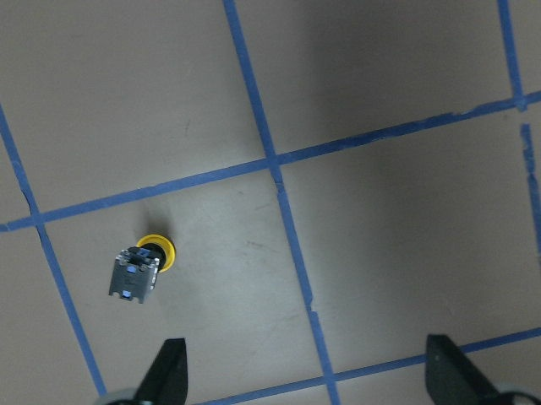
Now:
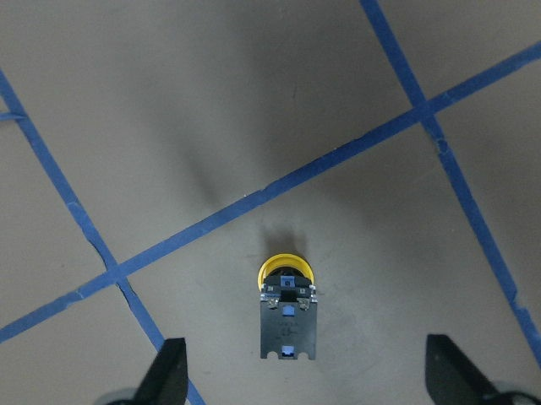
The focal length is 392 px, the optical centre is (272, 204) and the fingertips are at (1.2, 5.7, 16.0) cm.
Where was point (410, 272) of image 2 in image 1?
[241, 269]
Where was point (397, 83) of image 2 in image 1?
[258, 139]
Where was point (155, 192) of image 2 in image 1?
[77, 169]
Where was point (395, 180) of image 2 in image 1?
[244, 204]
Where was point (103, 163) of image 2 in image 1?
[44, 139]
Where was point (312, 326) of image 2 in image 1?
[146, 283]
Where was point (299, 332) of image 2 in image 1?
[136, 285]
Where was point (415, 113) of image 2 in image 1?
[266, 161]
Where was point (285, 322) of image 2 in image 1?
[128, 276]
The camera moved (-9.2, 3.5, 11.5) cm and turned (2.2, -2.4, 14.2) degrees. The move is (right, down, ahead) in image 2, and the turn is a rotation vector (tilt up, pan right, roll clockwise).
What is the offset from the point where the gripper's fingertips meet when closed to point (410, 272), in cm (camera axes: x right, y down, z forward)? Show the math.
Same point in image 1: (241, 269)
Lens distortion: small
Corrected for the turn = (241, 269) rotated by (-2.2, 2.4, -14.2) degrees = (276, 288)
Shift in x = 276 - 410 = -134 px
Pixels from centre = 276 - 272 = 4 px
Depth = (focal length * move right - pixels from centre * move ahead) / shift = (392 * (-9.2) - 4 * 11.5) / (-134) = (-3606.4 - 46) / (-134) = -3652.4 / (-134) = 27.3 cm
Right of the camera = (x - centre x) * depth / focal length = (410 - 272) * 27.3 / 392 = 9.6 cm
Down from the camera = (y - centre y) * depth / focal length = (272 - 204) * 27.3 / 392 = 4.7 cm
Offset = (right, down, depth) - fingertips = (9.6, 4.7, 27.3) - (1.2, 5.7, 16.0) = (8.4, -1.0, 11.3) cm
Between the fingers? no
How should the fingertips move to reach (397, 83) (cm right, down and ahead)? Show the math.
Same point in image 1: (258, 139)
Lens distortion: small
Corrected for the turn = (258, 139) rotated by (-2.2, 2.4, -14.2) degrees = (261, 158)
Shift in x = 261 - 397 = -136 px
Pixels from centre = 261 - 272 = -11 px
Depth = (focal length * move right - pixels from centre * move ahead) / shift = (392 * (-9.2) - (-11) * 11.5) / (-136) = (-3606.4 - (-126.5)) / (-136) = -3479.9 / (-136) = 25.6 cm
Right of the camera = (x - centre x) * depth / focal length = (397 - 272) * 25.6 / 392 = 8.2 cm
Down from the camera = (y - centre y) * depth / focal length = (83 - 204) * 25.6 / 392 = -7.9 cm
Offset = (right, down, depth) - fingertips = (8.2, -7.9, 25.6) - (1.2, 5.7, 16.0) = (7.0, -13.6, 9.6) cm
Between the fingers? no
